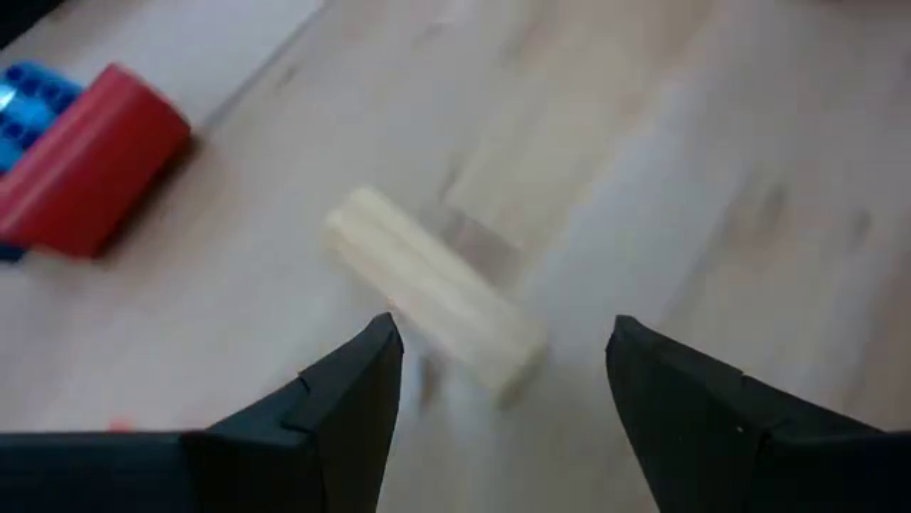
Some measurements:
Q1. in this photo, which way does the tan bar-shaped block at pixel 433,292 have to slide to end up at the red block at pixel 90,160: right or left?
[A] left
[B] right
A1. A

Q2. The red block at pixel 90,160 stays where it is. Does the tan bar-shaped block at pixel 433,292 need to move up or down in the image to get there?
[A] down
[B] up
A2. B

